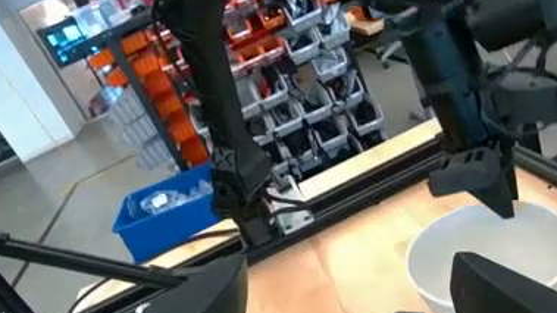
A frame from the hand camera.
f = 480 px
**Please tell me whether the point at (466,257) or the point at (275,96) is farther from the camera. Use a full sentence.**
Comparing the point at (466,257) with the point at (275,96), the object at greater depth is the point at (275,96).

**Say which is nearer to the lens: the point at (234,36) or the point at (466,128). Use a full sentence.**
From the camera's viewpoint, the closer of the point at (234,36) and the point at (466,128) is the point at (466,128).

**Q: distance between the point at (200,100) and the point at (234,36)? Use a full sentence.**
As the crow flies, the point at (200,100) to the point at (234,36) is 1.71 m.

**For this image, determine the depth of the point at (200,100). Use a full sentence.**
Measured from the camera, the point at (200,100) is 0.61 m away.

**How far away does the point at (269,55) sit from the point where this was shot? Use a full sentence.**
The distance from the camera to the point at (269,55) is 2.22 m.

